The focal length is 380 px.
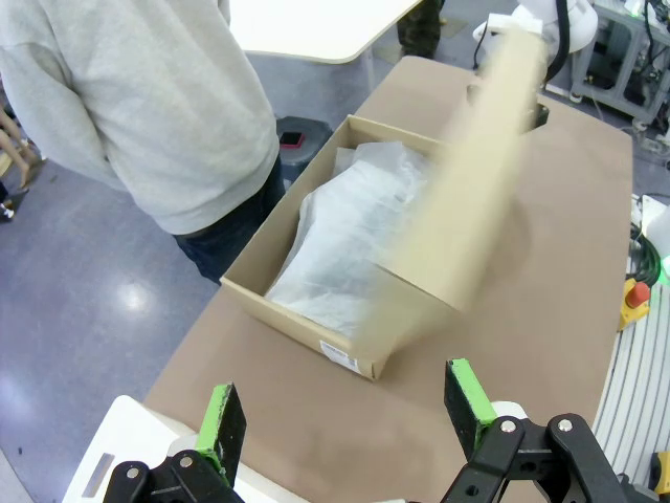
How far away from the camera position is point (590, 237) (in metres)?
0.556

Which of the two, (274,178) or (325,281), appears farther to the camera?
(274,178)

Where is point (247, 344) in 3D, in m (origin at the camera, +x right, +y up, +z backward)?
(-0.128, -0.127, -0.537)

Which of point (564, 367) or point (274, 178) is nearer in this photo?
point (564, 367)

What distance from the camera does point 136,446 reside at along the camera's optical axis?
1.215 ft

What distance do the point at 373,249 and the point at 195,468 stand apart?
0.411 m

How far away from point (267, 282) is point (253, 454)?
0.251 metres

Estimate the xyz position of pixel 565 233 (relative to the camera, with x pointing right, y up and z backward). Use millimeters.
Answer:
(393, 41, -566)

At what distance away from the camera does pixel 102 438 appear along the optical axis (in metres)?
0.352

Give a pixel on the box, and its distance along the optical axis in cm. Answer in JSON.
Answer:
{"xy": [314, 326], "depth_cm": 40.9}

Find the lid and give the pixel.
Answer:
(471, 188)

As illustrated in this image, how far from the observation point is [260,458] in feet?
1.489

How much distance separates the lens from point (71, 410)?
1.439 metres

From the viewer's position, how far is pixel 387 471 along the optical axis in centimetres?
42.9

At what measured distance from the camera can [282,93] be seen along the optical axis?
222.8 cm

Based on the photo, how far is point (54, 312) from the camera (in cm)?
171.8

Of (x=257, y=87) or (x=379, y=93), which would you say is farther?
(x=379, y=93)

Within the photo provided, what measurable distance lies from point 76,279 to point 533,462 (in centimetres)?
229.3

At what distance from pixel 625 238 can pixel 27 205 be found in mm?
3360
